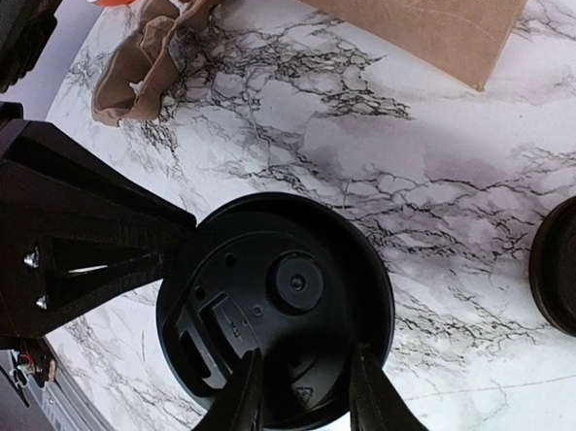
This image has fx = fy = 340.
By how much, and which way, is the black lid at (575, 266) off to the side of the gripper?
=> Right by 149mm.
Distance of the marble at (292, 101) from the gripper fingertips?
=> 207mm.
what's the forward distance to the black lid at (575, 266) from the fingertips along the gripper's axis
=> 46mm.
